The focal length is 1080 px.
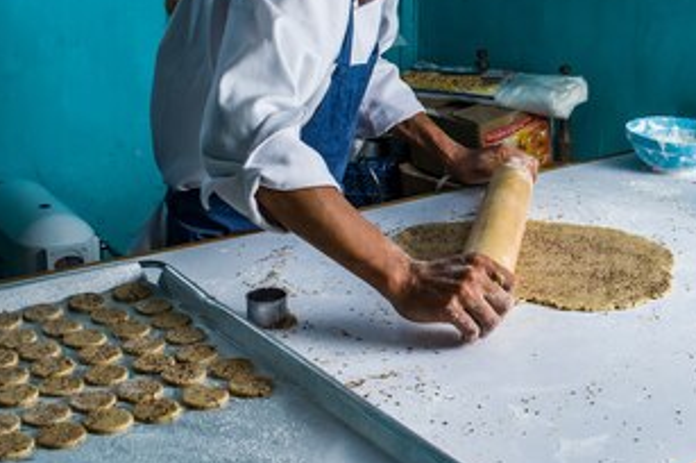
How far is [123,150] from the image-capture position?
12.1ft

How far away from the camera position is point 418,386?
1.50 m

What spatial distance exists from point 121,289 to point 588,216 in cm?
97

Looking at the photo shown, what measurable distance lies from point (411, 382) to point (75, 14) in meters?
2.36

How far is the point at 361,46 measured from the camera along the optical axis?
226 centimetres

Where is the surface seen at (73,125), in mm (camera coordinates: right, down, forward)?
(-868, -339, 3565)

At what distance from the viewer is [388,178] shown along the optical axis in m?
3.85

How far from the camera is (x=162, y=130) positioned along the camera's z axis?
220 cm

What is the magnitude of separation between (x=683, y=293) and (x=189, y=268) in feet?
2.83

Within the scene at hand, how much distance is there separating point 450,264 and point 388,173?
7.20ft

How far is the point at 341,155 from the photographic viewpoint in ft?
7.73

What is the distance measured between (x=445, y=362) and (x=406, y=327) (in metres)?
0.13

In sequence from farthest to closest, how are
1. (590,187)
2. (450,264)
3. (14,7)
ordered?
(14,7) → (590,187) → (450,264)

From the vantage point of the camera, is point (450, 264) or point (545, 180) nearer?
point (450, 264)

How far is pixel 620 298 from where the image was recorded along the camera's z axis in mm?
1776

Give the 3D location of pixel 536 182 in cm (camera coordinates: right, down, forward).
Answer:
(44, -11, 250)

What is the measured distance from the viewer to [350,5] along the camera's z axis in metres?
1.98

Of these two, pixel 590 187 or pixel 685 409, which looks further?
pixel 590 187

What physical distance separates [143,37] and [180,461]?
2.48m

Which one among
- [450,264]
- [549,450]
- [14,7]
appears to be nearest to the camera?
[549,450]

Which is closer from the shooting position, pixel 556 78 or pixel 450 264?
pixel 450 264

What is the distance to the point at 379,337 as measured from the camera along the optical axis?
1.66 m

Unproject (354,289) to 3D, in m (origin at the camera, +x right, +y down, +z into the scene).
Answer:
(0.01, 0.10, 1.84)
